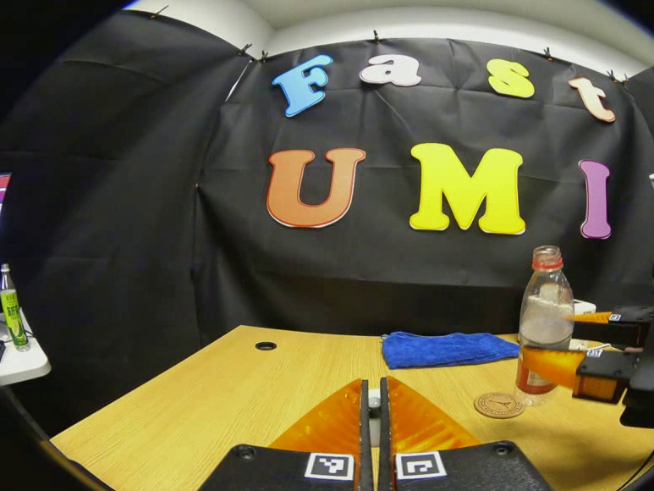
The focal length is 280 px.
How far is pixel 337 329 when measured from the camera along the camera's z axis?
681mm

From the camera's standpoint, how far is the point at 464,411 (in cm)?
28.5

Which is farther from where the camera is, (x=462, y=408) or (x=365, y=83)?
(x=365, y=83)

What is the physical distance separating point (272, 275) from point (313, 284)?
0.121 meters

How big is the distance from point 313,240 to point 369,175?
256mm

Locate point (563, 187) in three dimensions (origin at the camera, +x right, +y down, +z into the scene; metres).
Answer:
(0.664, -0.217, 0.528)

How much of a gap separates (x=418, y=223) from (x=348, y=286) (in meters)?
0.258

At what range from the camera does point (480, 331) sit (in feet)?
1.956

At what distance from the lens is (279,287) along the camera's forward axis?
2.370 feet

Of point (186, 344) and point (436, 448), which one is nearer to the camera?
point (436, 448)

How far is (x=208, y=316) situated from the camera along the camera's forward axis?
0.754 m

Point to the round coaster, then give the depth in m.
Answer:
(498, 405), 0.276 m

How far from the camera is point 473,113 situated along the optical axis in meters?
0.638

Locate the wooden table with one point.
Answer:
[217, 399]

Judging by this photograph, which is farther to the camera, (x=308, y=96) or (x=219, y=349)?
(x=308, y=96)

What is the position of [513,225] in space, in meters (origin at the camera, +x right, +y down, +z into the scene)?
(0.485, -0.071, 0.581)

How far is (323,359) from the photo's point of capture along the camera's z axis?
0.507 meters

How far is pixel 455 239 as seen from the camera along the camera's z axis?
0.628 meters

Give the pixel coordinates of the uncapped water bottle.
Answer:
(544, 323)

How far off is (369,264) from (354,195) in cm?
21.7
